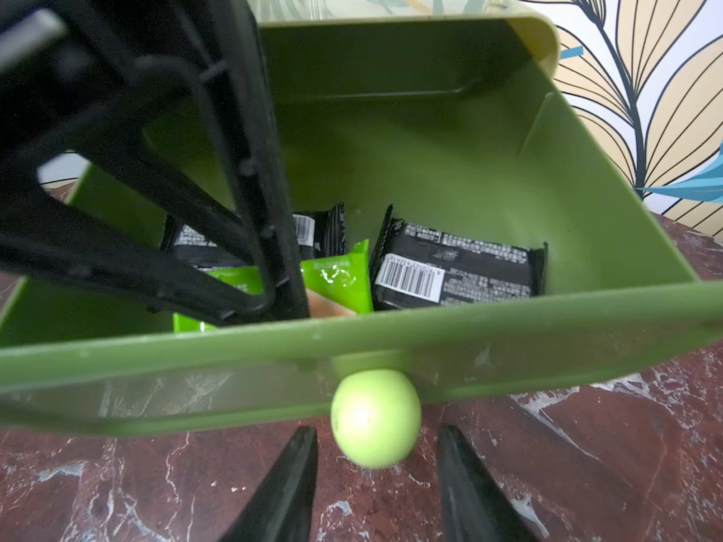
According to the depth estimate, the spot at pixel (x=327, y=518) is 20.4cm from the camera.
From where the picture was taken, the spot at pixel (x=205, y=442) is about 23.6cm away.
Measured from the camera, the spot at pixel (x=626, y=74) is 35.4cm away.
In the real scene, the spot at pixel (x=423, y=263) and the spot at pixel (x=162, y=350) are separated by 9.7cm, point to point.
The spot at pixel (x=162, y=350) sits 5.9cm from the camera.
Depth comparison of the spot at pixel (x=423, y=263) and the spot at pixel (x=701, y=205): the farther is the spot at pixel (x=701, y=205).
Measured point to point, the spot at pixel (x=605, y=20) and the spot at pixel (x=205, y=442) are 58.1cm apart.
